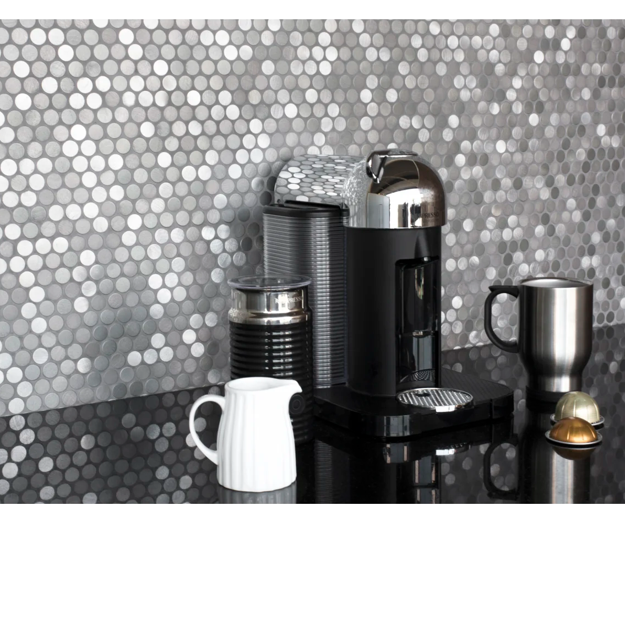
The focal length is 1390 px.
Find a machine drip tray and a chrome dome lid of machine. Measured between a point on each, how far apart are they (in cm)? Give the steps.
Machine drip tray: pixel (412, 416), depth ≈ 151.0 cm
Chrome dome lid of machine: pixel (368, 188), depth ≈ 153.8 cm
Gap in the image plane ≈ 25.4 cm
Depth gap = 153.8 - 151.0 = 2.8 cm
Straight-line distance = √(gap in the image plane² + depth gap²) = √(25.4² + 2.8²) = 25.6 cm
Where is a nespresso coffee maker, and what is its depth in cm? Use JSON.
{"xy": [379, 291], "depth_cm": 155.0}
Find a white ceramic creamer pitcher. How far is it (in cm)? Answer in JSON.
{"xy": [253, 434], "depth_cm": 135.9}
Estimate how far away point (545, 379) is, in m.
1.643
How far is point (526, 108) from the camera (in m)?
1.980
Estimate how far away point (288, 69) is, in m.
1.759
